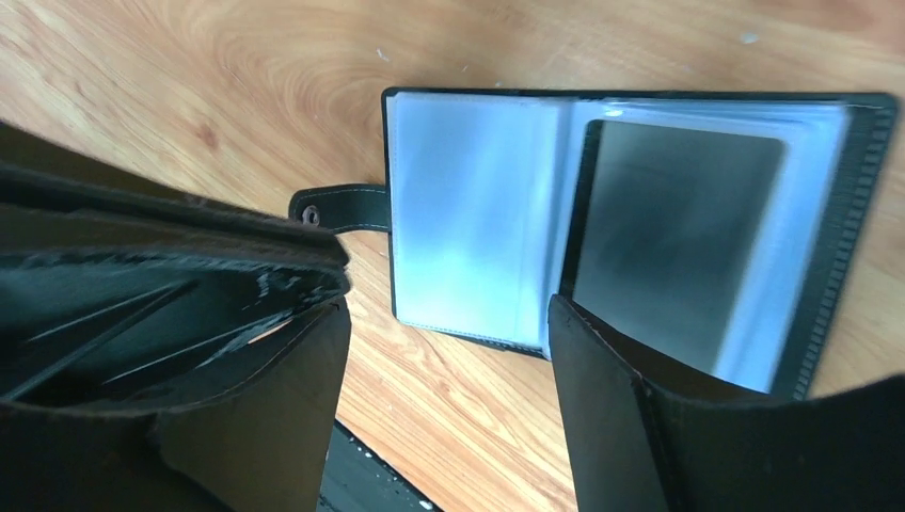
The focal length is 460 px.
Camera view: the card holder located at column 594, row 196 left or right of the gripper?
Should be right.
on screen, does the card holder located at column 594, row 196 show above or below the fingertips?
The card holder located at column 594, row 196 appears above the fingertips in the photo.
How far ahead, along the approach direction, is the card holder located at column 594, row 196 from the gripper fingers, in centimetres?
The card holder located at column 594, row 196: 2.8cm.
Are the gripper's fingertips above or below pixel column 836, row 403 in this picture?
In the picture, the gripper's fingertips are above pixel column 836, row 403.
